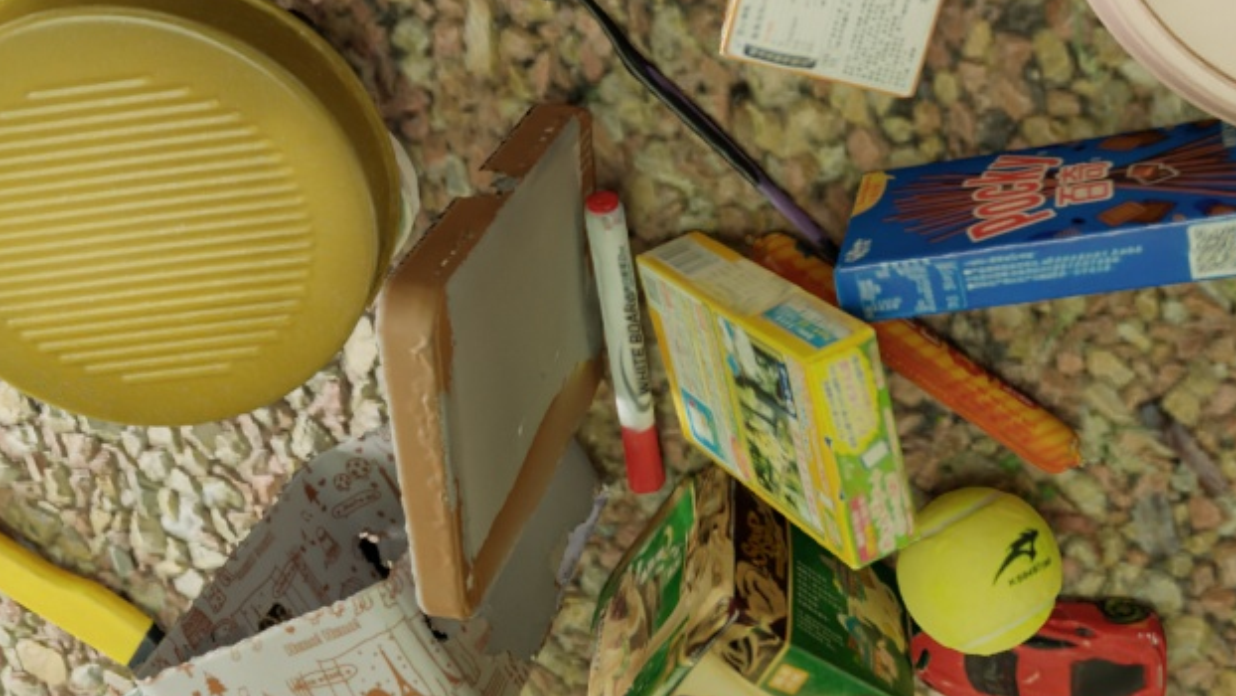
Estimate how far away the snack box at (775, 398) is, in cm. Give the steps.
Edge pixels: (637, 275), (911, 491)
Real size parallel to the image plane ~ 13.2 cm
Size in pixels = sqrt((911 - 637)**2 + (491 - 275)**2) = 349 px
Focal length ~ 1820 px
Distance from the camera = focal length * real size / size in pixels = 1820 * 13.2 / 349 = 68.8 cm
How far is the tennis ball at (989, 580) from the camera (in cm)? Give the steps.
Edge pixels: (978, 486), (978, 655)
Real size parallel to the image plane ~ 6.8 cm
Size in pixels = 655 - 486 = 169 px
Distance from the camera = focal length * real size / size in pixels = 1820 * 6.8 / 169 = 73.2 cm
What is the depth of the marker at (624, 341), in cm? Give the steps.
Edge pixels: (601, 190), (651, 494)
Real size parallel to the image plane ~ 12.6 cm
Size in pixels = sqrt((651 - 601)**2 + (494 - 190)**2) = 308 px
Distance from the camera = focal length * real size / size in pixels = 1820 * 12.6 / 308 = 74.5 cm
